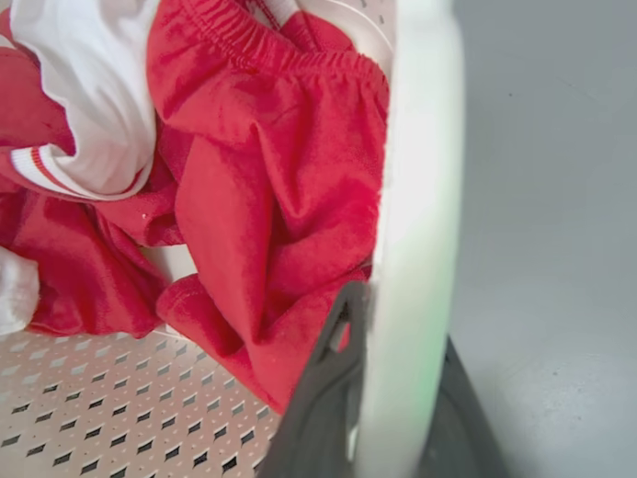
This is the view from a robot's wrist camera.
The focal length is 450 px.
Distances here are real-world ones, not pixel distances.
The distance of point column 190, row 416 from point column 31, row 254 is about 122mm.
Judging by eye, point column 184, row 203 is 213mm from the camera.
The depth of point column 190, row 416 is 225mm.
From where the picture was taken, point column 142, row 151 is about 231mm away.
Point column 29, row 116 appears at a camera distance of 221mm.
